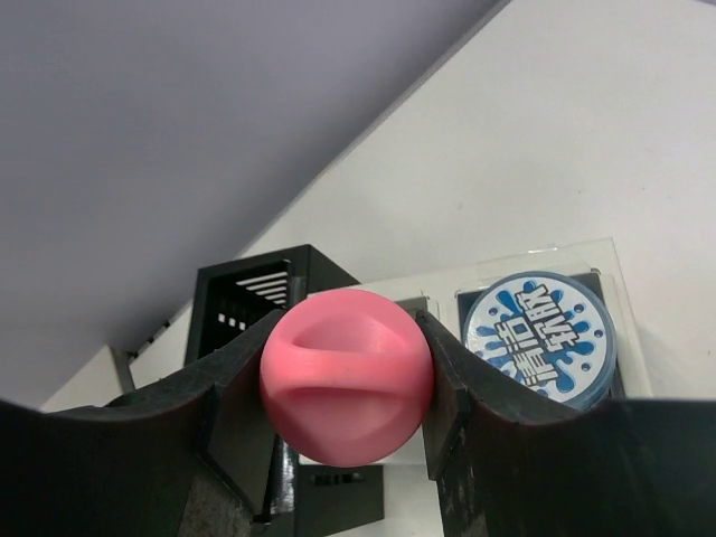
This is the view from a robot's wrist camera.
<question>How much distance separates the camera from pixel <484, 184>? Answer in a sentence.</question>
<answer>The range from the camera to pixel <484, 184> is 42.0 cm.</answer>
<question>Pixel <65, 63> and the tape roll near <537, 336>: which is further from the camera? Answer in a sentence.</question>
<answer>Ranking pixel <65, 63> and the tape roll near <537, 336> by depth, the farther comes out as pixel <65, 63>.</answer>
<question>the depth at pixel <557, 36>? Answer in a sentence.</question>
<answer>From the viewpoint of this photo, pixel <557, 36> is 44.9 cm away.</answer>
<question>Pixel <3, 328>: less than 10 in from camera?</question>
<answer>no</answer>
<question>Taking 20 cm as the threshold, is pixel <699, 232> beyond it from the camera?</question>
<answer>yes</answer>
